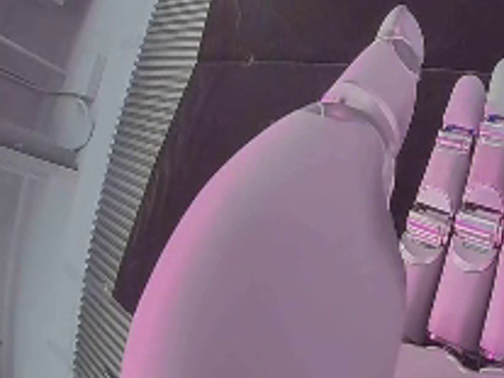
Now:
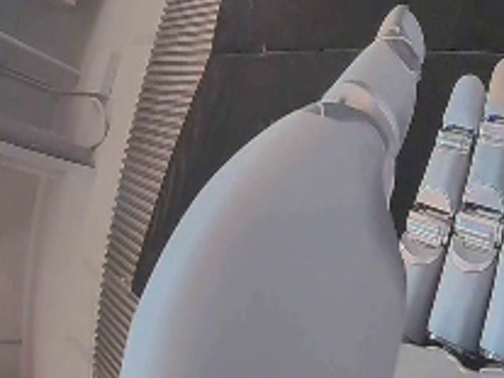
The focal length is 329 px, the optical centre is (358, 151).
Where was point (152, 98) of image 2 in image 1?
[137, 103]
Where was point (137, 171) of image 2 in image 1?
[120, 176]
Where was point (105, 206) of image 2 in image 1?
[88, 209]
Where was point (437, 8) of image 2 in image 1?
[423, 25]
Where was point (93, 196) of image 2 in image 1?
[76, 199]
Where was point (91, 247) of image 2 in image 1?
[73, 251]
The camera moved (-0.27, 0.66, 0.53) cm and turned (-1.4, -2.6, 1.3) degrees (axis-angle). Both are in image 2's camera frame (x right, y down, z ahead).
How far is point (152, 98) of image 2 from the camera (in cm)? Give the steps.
Same point in image 1: (137, 103)
Lens distortion: too large to triangulate
Depth by eye: about 118.3 cm
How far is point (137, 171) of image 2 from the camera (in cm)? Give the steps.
Same point in image 1: (120, 176)
Lens distortion: too large to triangulate
Depth by eye: about 113.5 cm
